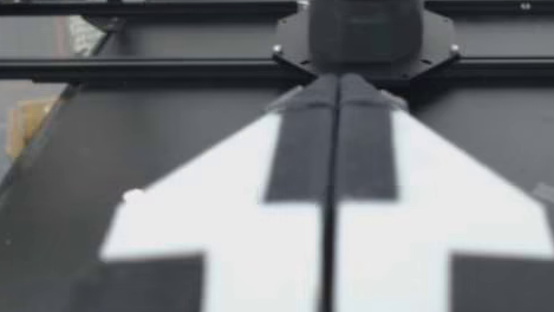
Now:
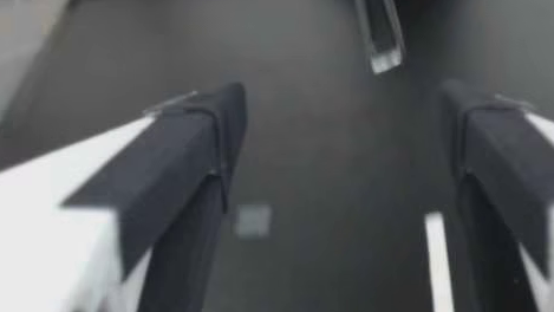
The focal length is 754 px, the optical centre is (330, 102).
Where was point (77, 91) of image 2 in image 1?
[67, 172]
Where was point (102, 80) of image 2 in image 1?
[90, 165]
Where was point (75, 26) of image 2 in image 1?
[68, 114]
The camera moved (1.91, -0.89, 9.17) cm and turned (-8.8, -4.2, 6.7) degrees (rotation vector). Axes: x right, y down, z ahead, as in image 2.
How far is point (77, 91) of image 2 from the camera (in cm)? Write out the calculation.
In image 1: (67, 172)
Lens distortion: small
With the camera's turn undone = (67, 172) rotated by (8.8, 4.2, -6.7) degrees = (132, 82)
Shift in x = 132 - 77 = 55 px
Pixels from centre = 132 - 330 = -198 px
Depth = (focal length × move right - pixels from centre × move ahead) / shift = (754 × 1.91 - (-198) × 9.17) / 55 = (1440.14 - (-1815.66)) / 55 = 3255.8 / 55 = 59.2 cm
